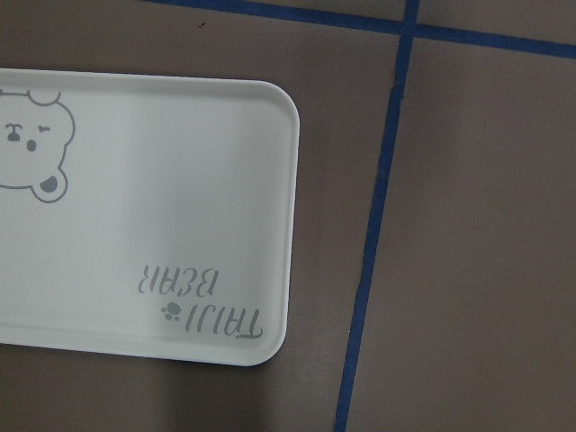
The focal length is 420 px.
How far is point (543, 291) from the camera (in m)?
0.33
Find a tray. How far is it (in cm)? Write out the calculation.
Pixel: (147, 186)
Opposite edges: (136, 355), (150, 76)
Span in pixels = sqrt((150 - 136)**2 + (355 - 76)**2) = 279 px
Actual span ~ 22.5 cm
Depth = focal length * actual span / span in pixels = 420 * 22.5 / 279 = 33.9 cm
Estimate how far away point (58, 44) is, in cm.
33.4
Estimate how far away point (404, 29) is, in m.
0.32
